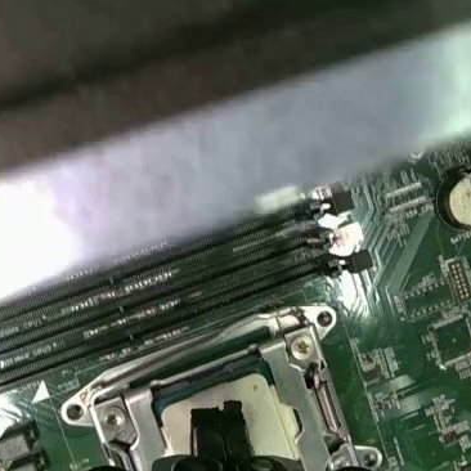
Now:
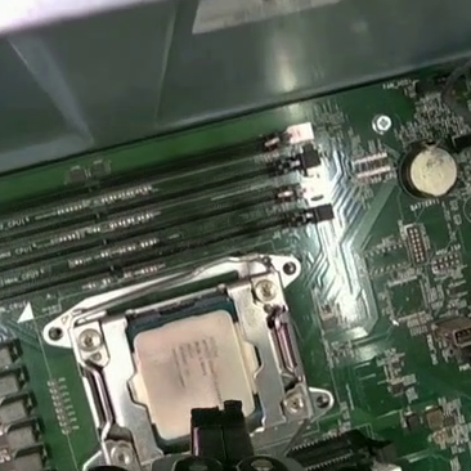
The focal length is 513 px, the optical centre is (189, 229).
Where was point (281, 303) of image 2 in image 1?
[318, 358]
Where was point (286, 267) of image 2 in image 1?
[320, 317]
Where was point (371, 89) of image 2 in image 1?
hidden
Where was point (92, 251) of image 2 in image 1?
[108, 319]
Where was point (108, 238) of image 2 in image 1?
[125, 305]
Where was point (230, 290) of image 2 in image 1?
[263, 350]
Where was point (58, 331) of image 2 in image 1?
[77, 408]
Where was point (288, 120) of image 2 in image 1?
hidden
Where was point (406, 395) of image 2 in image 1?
[459, 444]
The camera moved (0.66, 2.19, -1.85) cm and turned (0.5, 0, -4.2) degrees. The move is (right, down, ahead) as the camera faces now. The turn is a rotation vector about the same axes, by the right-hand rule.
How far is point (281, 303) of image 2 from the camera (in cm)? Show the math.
Match in image 1: (318, 358)
Lens distortion: small
Without the rotation = (318, 358) rotated by (-0.5, 0, 4.2) degrees = (308, 372)
Parallax in y = 372 - 303 = 69 px
Pixels from centre = 372 - 229 = 143 px
Depth = (focal length * move down - pixels from centre * move ahead) / parallax = (513 * 2.19 - 143 * (-1.85)) / 69 = (1123.47 - (-264.55)) / 69 = 1388.02 / 69 = 20.1 cm
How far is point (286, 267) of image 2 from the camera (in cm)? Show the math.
Match in image 1: (320, 317)
Lens distortion: small
Without the rotation = (320, 317) rotated by (-0.5, 0, 4.2) degrees = (313, 331)
Parallax in y = 331 - 267 = 64 px
Pixels from centre = 331 - 229 = 102 px
Depth = (focal length * move down - pixels from centre * move ahead) / parallax = (513 * 2.19 - 102 * (-1.85)) / 64 = (1123.47 - (-188.7)) / 64 = 1312.17 / 64 = 20.5 cm
